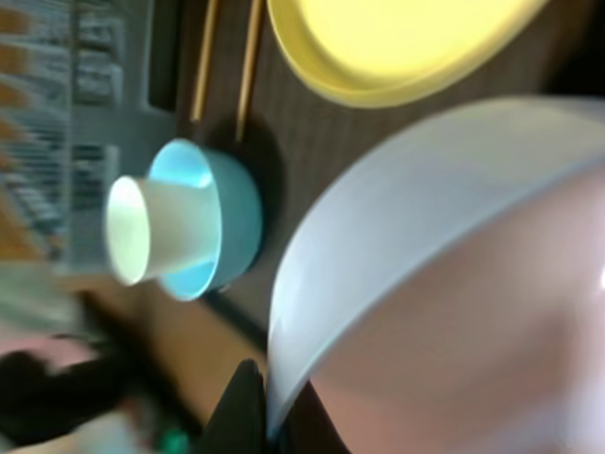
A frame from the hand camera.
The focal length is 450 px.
Estimate how far from the lens pixel (x=132, y=215) is. Use centimeters. Number only.
Answer: 29.9
What's the range from the camera to pixel (x=456, y=280) in centimeters? Number only.
Answer: 13.5
Give the depth of pixel (x=192, y=31) relative to the camera. Use centimeters. Number only.
Answer: 38.6
Measure how far pixel (x=244, y=247) and pixel (x=562, y=10) are from each other. Use centimeters. Number only.
Answer: 22.1
